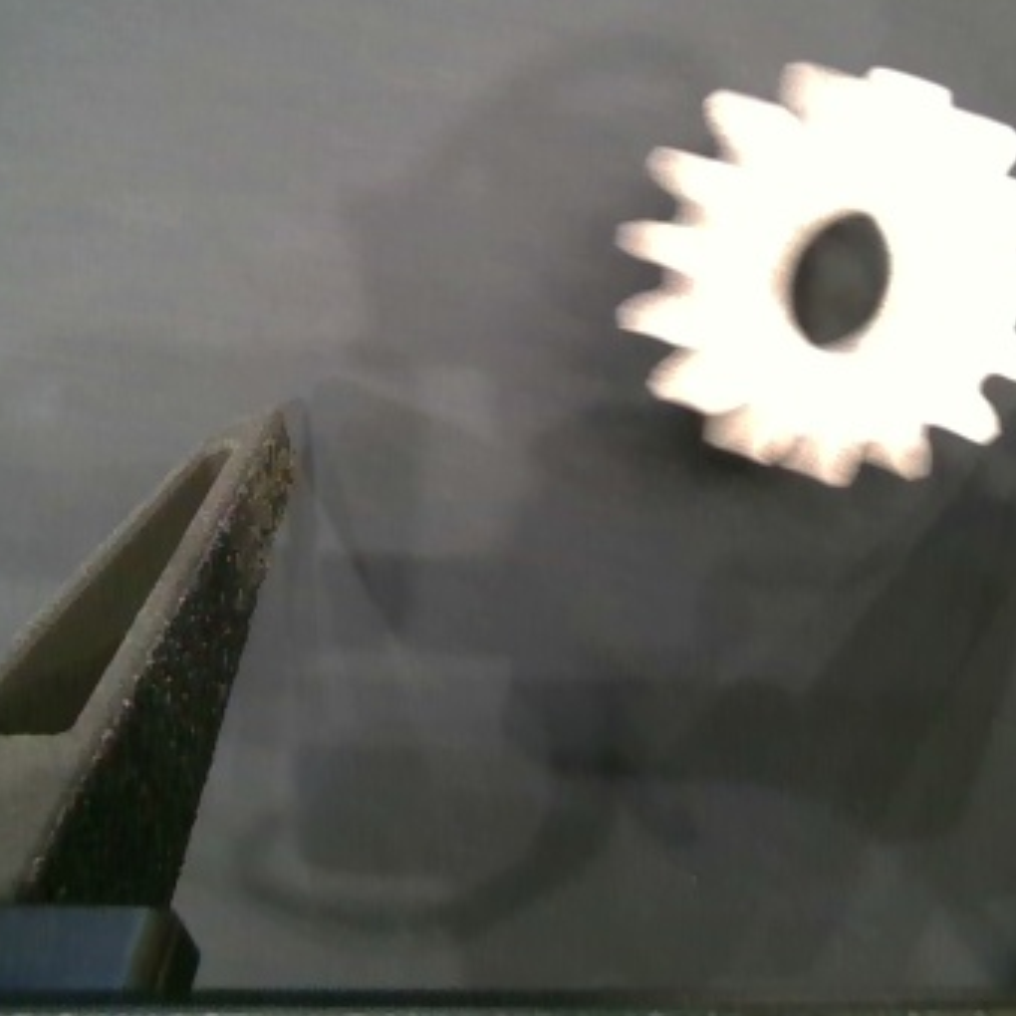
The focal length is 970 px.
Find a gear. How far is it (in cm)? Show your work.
Pixel: (871, 150)
Edges: (782, 465), (906, 75)
Apparent span = sqrt((906 - 782)**2 + (465 - 75)**2) = 409 px
Physical span ~ 4.3 cm
Depth = focal length * physical span / apparent span = 970 * 4.3 / 409 = 10.2 cm
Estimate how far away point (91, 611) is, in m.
0.089
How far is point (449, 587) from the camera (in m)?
0.137
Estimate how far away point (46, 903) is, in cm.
6.6
